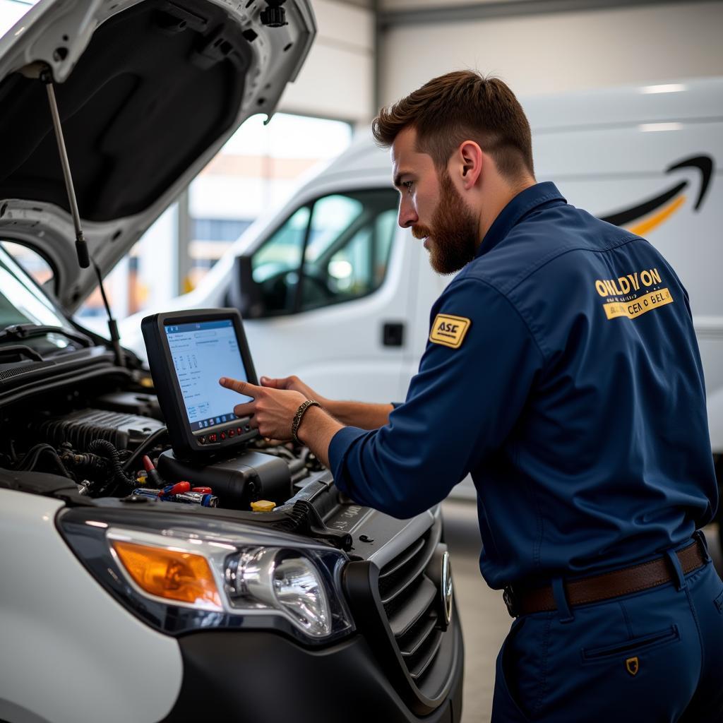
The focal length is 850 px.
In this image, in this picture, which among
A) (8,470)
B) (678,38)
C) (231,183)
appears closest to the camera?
(8,470)

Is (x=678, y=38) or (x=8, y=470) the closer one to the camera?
(x=8, y=470)

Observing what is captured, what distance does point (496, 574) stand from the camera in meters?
1.61

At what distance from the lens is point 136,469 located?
7.00 feet

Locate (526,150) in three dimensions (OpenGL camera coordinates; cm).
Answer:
(34, 43, -173)

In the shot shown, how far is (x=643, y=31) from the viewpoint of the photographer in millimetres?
8273

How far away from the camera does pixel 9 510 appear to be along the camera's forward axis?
1556mm

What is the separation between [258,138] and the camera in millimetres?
9102

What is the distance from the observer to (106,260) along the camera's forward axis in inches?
130

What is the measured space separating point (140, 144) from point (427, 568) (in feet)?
5.57

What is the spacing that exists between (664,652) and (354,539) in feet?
2.28

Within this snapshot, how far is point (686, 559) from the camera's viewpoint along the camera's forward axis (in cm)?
161

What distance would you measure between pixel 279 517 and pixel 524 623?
0.52 meters

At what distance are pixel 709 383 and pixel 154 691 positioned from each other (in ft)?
10.6

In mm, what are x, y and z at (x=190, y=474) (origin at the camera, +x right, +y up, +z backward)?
(-394, -262, -1955)

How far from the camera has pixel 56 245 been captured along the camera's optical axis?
9.84ft

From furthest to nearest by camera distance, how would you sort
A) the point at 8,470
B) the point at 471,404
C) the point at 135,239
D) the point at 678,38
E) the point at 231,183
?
1. the point at 231,183
2. the point at 678,38
3. the point at 135,239
4. the point at 8,470
5. the point at 471,404

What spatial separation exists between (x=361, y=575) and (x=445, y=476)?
306mm

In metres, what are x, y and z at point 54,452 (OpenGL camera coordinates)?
(-0.70, -0.21, -1.91)

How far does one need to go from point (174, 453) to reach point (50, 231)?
1273 millimetres

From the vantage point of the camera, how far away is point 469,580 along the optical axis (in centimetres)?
411

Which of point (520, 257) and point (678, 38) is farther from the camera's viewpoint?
point (678, 38)
